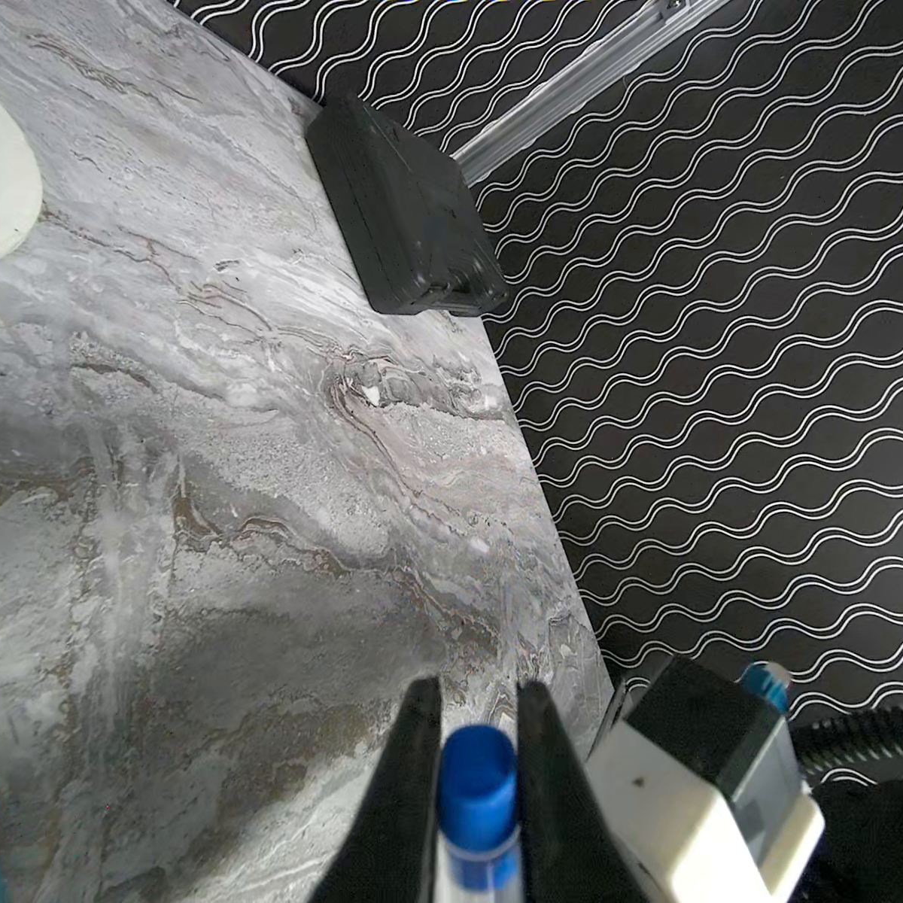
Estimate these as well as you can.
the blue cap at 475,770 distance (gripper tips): 1 in
